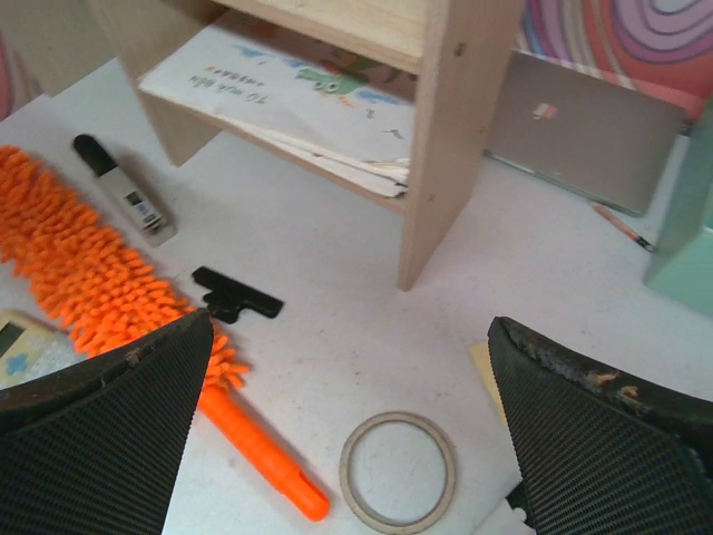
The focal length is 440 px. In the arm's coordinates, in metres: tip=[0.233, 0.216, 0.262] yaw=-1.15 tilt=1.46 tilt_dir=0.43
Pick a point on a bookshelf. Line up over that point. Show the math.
Bookshelf: at (453, 44)
Spot straight below the gripper: (361, 463)
Gap right in the image ≈ 0.054 m
Gap up in the image ≈ 0.171 m
Image right, in the arm's axes = (cos(yaw), sin(yaw)) = (cos(-1.15), sin(-1.15)) = (0.408, -0.913)
Image up, in the arm's axes = (-sin(yaw), cos(yaw)) = (0.913, 0.408)
Move = gap right · image right + gap up · image up = 0.054 · (0.408, -0.913) + 0.171 · (0.913, 0.408) = (0.178, 0.020) m
Goal = tip + move = (0.233, 0.216) + (0.178, 0.020) = (0.411, 0.236) m
Distance to move = √(0.178² + 0.020²) = 0.179 m
Lined up before the move (within 0.02 m)? 0.179 ≥ 0.02, so no
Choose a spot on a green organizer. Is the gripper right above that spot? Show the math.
Green organizer: at (680, 273)
Spot straight below the gripper: (361, 463)
Gap right in the image ≈ 0.297 m
Gap up in the image ≈ 0.160 m
Image right, in the arm's axes = (cos(yaw), sin(yaw)) = (cos(-1.15), sin(-1.15)) = (0.408, -0.913)
Image up, in the arm's axes = (-sin(yaw), cos(yaw)) = (0.913, 0.408)
Move = gap right · image right + gap up · image up = 0.297 · (0.408, -0.913) + 0.160 · (0.913, 0.408) = (0.267, -0.206) m
Goal = tip + move = (0.233, 0.216) + (0.267, -0.206) = (0.500, 0.010) m
Distance to move = √(0.267² + (-0.206)²) = 0.337 m
Lined up (within 0.02 m)? 0.337 ≥ 0.02, so no
